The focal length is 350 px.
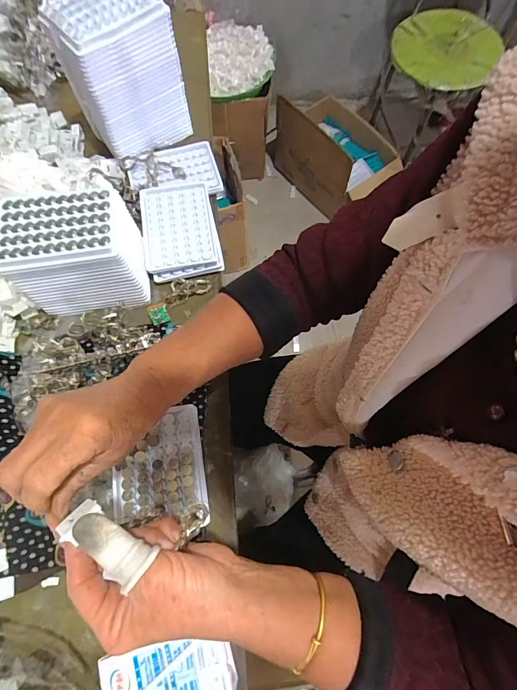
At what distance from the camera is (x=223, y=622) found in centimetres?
21.3

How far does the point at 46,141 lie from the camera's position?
1.856ft

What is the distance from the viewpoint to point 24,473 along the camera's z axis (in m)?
0.230

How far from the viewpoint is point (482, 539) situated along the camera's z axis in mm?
207

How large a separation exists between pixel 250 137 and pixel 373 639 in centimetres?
142.3

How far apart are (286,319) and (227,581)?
0.239m

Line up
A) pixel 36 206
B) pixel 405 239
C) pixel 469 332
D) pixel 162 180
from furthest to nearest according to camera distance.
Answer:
pixel 162 180, pixel 36 206, pixel 405 239, pixel 469 332

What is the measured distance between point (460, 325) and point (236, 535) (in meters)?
0.304

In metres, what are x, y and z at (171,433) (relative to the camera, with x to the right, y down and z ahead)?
(-0.097, 0.101, 0.390)

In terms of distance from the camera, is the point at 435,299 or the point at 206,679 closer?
the point at 435,299

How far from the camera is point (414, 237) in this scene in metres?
0.225

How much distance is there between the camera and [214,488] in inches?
15.01

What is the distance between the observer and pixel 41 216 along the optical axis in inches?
15.91

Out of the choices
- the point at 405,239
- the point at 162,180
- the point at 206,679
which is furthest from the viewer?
the point at 162,180

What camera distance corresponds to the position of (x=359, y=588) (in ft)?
0.886

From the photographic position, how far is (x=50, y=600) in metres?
0.356

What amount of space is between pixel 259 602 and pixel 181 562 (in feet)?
0.196

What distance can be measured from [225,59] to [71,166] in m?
0.946

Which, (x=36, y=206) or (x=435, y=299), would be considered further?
(x=36, y=206)

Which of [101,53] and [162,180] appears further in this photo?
[162,180]

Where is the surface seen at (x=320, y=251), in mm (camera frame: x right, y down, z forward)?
(61, -89, 338)

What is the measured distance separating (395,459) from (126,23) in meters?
0.561

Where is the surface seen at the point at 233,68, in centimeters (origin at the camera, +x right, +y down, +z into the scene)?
(-7.5, -88.4, 118.3)
